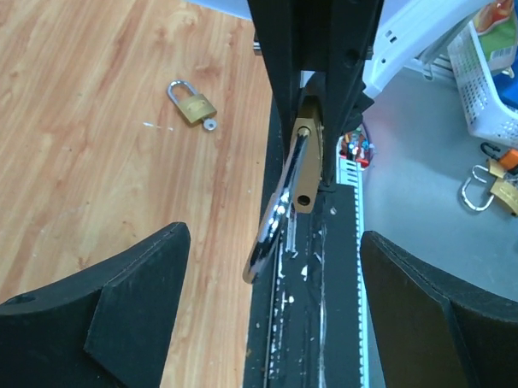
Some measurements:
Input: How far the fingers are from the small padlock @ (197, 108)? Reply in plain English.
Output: 44.3cm from the fingertips.
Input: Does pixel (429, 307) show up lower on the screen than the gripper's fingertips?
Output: Yes.
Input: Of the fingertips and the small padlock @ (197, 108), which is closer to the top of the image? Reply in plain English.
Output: The small padlock @ (197, 108) is nearer the top of the image than the fingertips.
